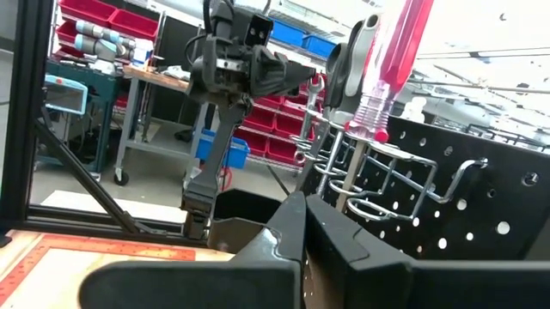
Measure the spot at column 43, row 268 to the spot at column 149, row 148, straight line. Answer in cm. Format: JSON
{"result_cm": 203.5}
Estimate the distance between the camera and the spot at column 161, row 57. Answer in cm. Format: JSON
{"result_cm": 382.3}
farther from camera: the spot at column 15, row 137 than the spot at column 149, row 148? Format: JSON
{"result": false}
